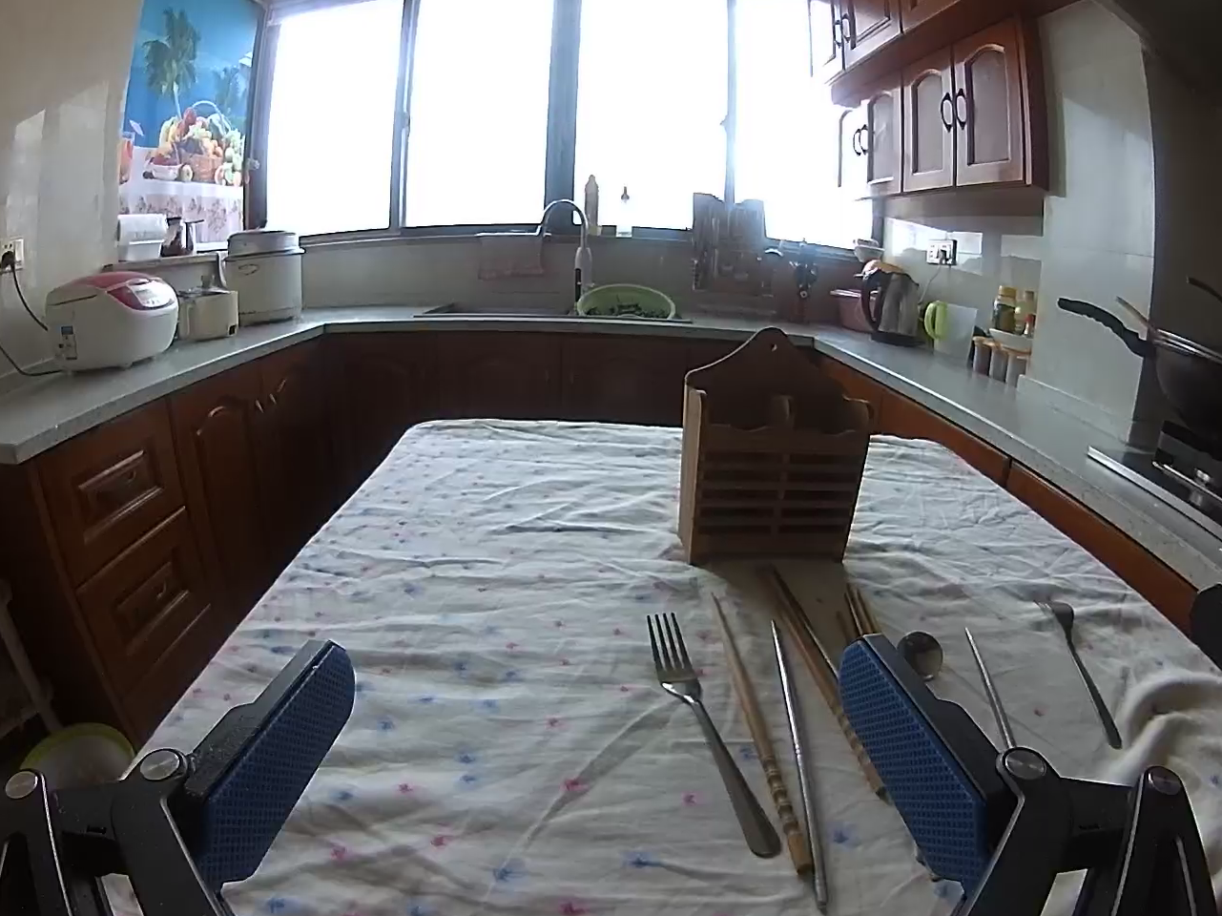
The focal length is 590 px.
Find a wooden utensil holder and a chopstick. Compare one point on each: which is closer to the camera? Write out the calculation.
Wooden utensil holder: at (772, 462), depth ≈ 43.3 cm
Chopstick: at (798, 849), depth ≈ 20.9 cm
Comparison: 20.9 < 43.3
Closer to the camera: chopstick
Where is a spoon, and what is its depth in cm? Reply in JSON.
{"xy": [1058, 609], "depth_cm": 35.7}
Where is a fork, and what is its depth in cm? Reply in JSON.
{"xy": [676, 673], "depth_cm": 33.3}
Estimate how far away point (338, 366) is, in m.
1.57
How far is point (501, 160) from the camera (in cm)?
205.0
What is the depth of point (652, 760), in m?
0.27
